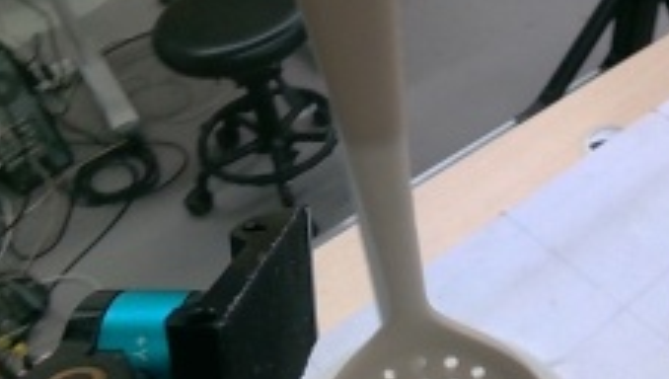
Q1. Please estimate how far the spot at pixel [629, 10] lies from the spot at pixel [244, 152]. Measure in cm.
A1. 99

Q2. If I'm looking through this camera, how far away is the spot at pixel [244, 152]? Measure in cm.
A2. 151

Q3. Relative to the camera, is the spot at pixel [37, 37] nearer than the spot at pixel [34, 318]?
A3. no

Q4. Work out which of the spot at pixel [356, 108] and the spot at pixel [137, 99] is closer to the camera.
A4. spot at pixel [356, 108]

Q5. The spot at pixel [380, 75] or the spot at pixel [629, 10]: which one is farther away from the camera?
A5. spot at pixel [629, 10]

